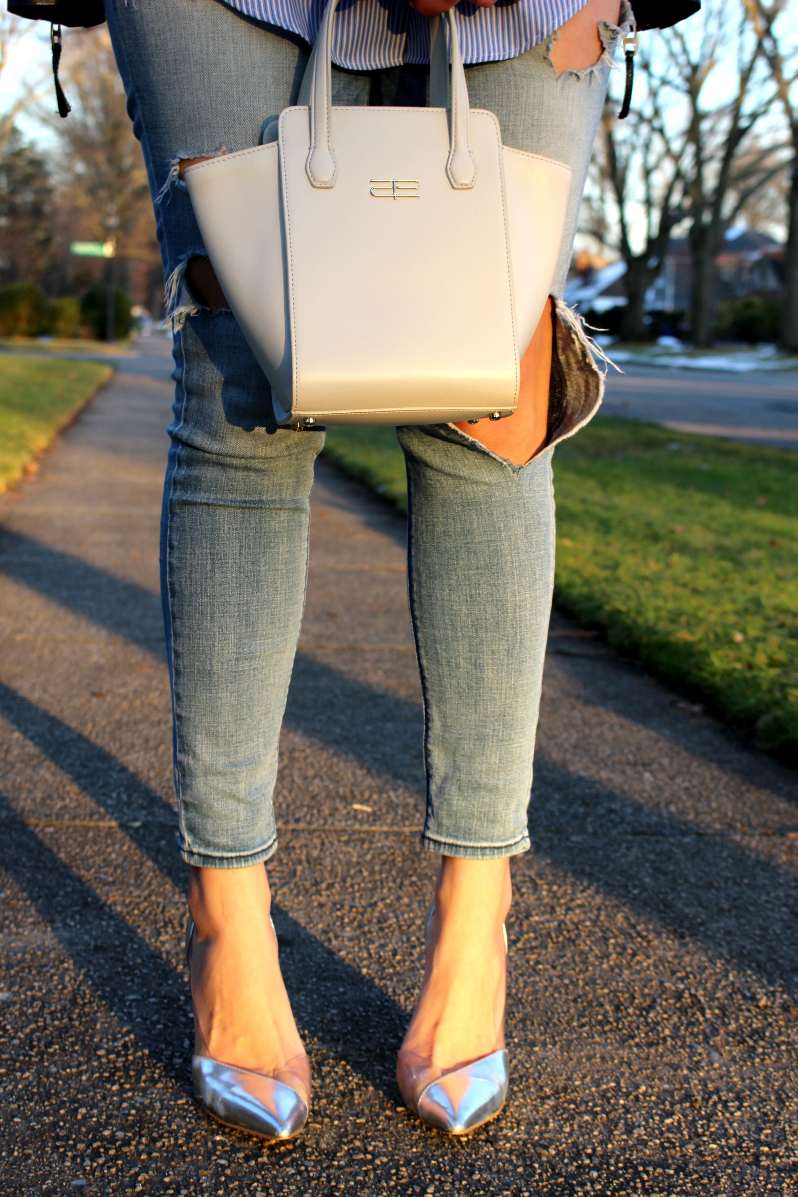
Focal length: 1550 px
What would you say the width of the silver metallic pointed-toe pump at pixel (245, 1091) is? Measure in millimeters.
Approximately 81 mm.
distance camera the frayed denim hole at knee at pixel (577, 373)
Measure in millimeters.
Maybe 1383 mm.
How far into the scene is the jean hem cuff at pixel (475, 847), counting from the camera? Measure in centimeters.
Close to 138.1 cm.
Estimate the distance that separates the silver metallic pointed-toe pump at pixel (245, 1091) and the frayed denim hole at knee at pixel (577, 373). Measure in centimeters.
Around 68.7 cm.
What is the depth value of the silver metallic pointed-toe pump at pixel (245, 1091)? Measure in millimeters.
1317 mm.
